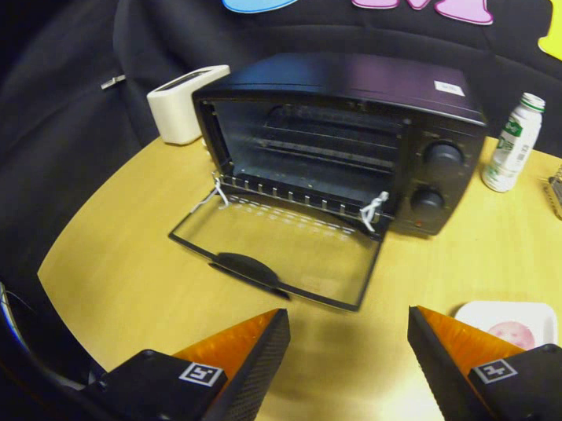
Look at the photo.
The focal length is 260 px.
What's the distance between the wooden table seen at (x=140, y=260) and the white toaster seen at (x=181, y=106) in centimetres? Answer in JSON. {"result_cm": 37.0}
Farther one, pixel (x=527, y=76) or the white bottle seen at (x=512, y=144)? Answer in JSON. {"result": "pixel (x=527, y=76)"}
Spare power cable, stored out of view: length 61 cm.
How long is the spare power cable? 61 cm
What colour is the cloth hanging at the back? The cloth is black.
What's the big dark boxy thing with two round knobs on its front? It's a toaster oven.
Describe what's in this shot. A gripper faces a dark toaster oven with its door open on a round wooden table, with a white appliance, a white bottle and a white dish around it.
